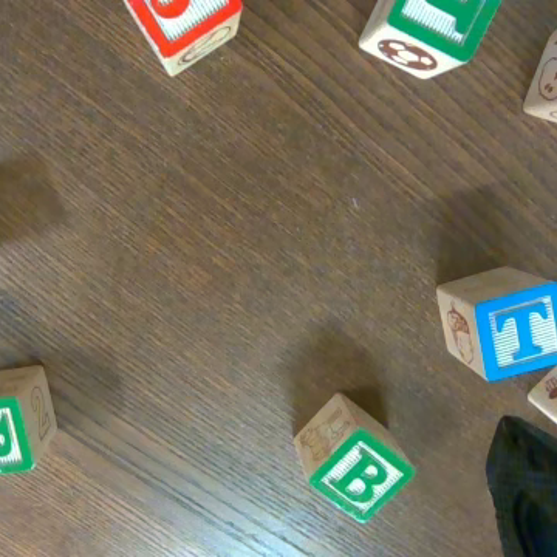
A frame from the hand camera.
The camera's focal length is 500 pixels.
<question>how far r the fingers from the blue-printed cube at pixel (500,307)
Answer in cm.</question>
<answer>13.1</answer>
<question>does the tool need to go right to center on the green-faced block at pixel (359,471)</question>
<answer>yes</answer>
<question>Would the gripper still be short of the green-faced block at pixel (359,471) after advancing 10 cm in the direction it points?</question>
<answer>no</answer>
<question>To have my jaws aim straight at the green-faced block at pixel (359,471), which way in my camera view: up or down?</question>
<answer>down</answer>
